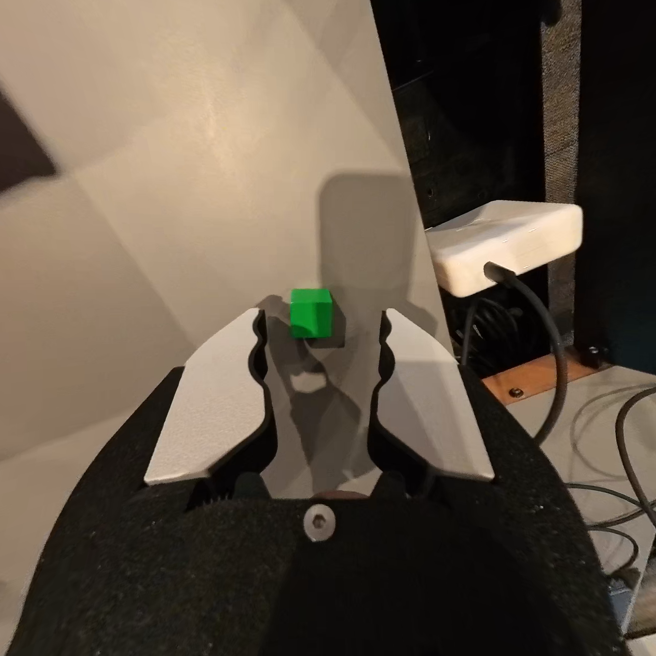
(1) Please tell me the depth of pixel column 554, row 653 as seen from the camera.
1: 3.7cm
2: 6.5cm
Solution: 1
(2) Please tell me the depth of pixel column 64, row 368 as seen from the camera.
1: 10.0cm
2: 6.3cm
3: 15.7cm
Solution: 3
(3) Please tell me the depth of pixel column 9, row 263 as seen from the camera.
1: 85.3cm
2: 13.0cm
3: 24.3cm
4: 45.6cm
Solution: 2
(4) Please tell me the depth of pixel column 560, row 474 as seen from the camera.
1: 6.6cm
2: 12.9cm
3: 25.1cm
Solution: 3
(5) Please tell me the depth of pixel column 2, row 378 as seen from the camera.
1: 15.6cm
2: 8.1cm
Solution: 1
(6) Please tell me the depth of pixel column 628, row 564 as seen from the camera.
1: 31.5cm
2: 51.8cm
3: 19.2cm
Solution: 1
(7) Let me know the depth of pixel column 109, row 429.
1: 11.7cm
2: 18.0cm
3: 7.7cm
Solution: 2
